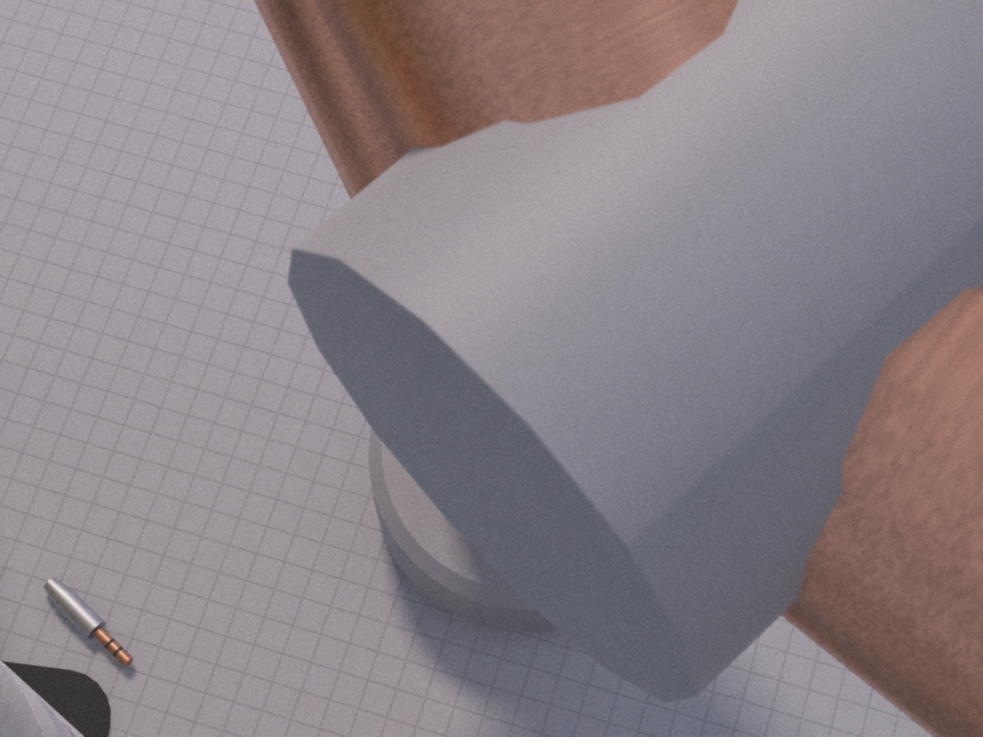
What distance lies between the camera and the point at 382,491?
0.54 meters

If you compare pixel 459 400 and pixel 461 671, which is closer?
pixel 459 400

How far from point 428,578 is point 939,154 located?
34.8 centimetres

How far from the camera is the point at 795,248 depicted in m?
0.20

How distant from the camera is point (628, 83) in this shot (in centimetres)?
20.8

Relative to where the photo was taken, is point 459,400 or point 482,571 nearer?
point 459,400

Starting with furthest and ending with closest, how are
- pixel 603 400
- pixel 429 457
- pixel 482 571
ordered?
pixel 482 571 > pixel 429 457 > pixel 603 400

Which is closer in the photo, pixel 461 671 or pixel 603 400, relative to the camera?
pixel 603 400

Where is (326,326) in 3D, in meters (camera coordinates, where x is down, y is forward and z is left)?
(-0.005, 0.235, 0.020)

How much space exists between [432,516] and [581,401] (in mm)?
345

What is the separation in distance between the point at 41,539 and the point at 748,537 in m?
0.40

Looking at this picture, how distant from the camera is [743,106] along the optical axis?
0.20 metres

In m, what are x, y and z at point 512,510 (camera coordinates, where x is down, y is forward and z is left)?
(0.017, 0.224, -0.002)

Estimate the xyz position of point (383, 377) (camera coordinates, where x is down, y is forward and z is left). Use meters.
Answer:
(0.001, 0.229, 0.013)

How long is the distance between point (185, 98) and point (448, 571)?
19.2 cm

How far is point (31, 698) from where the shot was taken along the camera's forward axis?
1.326ft

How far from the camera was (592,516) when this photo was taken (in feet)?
0.65

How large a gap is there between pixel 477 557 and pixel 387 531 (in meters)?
0.03

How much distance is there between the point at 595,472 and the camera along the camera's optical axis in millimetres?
193

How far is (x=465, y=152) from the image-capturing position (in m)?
0.21

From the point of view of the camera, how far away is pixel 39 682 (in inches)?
21.77

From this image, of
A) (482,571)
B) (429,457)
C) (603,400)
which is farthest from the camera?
(482,571)

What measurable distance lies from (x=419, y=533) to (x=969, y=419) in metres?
0.34
